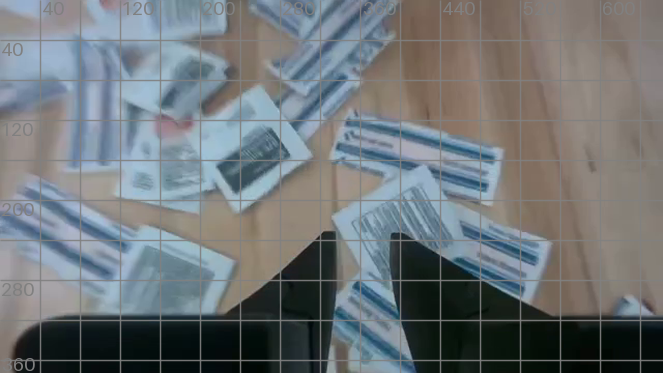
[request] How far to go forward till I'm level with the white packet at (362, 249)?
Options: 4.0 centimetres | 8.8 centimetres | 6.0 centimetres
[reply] 6.0 centimetres
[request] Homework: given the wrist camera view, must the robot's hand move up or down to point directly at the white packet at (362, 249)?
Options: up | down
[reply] down
